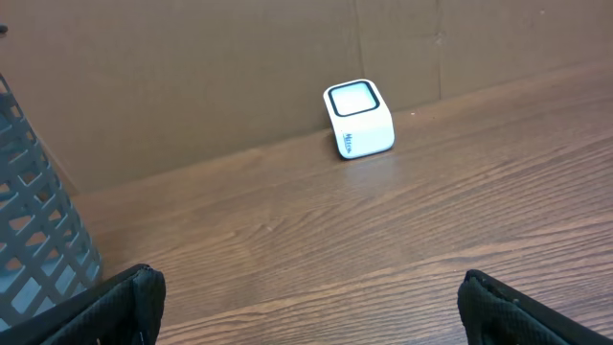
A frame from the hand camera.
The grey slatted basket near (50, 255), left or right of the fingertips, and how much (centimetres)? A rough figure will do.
23 cm left
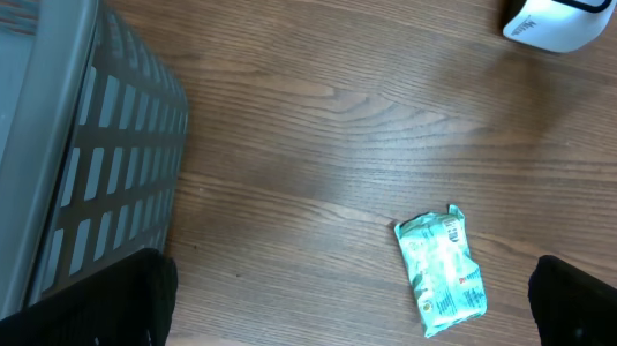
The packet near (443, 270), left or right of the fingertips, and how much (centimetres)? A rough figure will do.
10 cm right
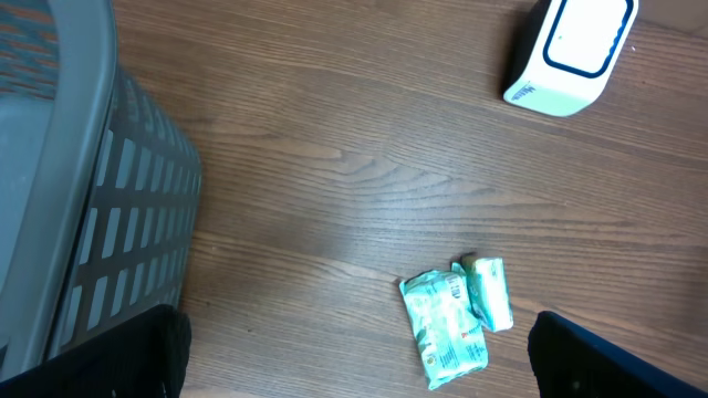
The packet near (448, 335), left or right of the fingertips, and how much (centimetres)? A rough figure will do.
10 cm right
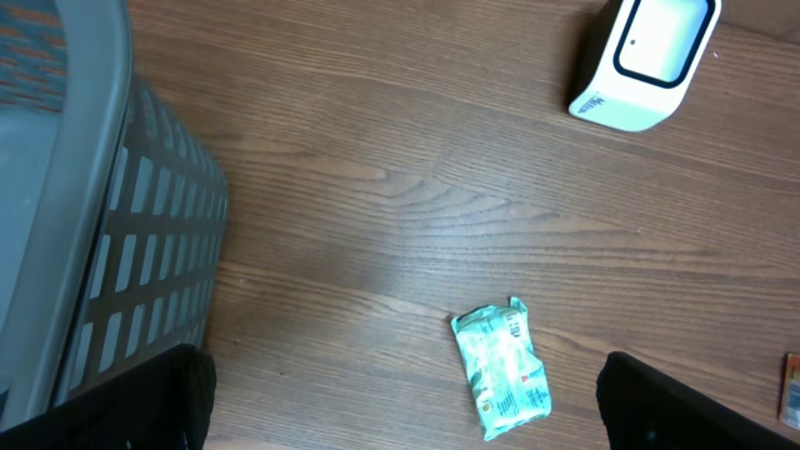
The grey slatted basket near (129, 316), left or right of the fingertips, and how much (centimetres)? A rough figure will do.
13 cm left
